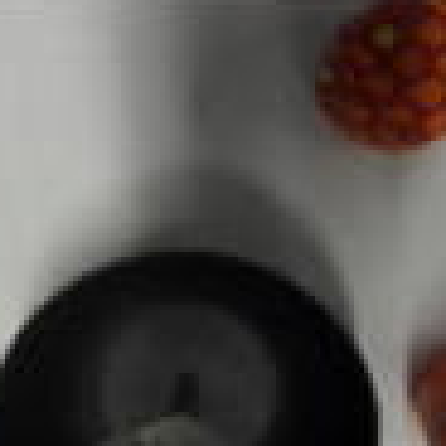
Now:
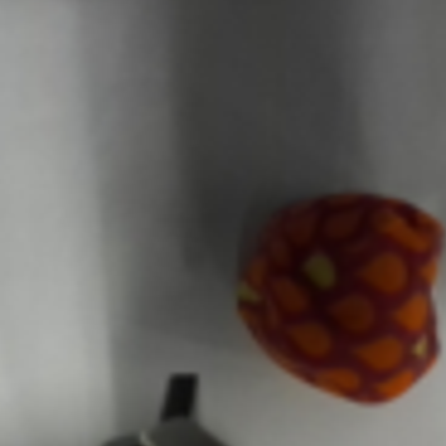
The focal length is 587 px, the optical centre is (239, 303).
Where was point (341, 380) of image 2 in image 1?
[398, 119]
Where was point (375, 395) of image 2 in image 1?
[422, 132]
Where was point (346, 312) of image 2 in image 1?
[395, 65]
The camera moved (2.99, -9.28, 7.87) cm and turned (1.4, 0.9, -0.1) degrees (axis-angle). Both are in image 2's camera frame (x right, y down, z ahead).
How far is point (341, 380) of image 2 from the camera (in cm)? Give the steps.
Match in image 1: (398, 119)
Lens distortion: small
Corrected for the turn = (398, 119) rotated by (-1.4, -0.9, 0.1) degrees = (387, 136)
Disparity in y = 136 − 380 = -244 px
Pixels from centre = 136 − 303 = -167 px
Depth = (focal length × move down − pixels from centre × move ahead) ÷ disparity = (587 × (-9.28) − (-167) × 7.87) ÷ (-244) = (-5447.36 − (-1314.29)) ÷ (-244) = -4133.07 ÷ (-244) = 16.9 cm
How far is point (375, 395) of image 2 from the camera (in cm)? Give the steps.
Match in image 1: (422, 132)
Lens distortion: small
Corrected for the turn = (422, 132) rotated by (-1.4, -0.9, 0.1) degrees = (411, 149)
Disparity in y = 149 − 395 = -246 px
Pixels from centre = 149 − 303 = -154 px
Depth = (focal length × move down − pixels from centre × move ahead) ÷ disparity = (587 × (-9.28) − (-154) × 7.87) ÷ (-246) = (-5447.36 − (-1211.98)) ÷ (-246) = -4235.38 ÷ (-246) = 17.2 cm
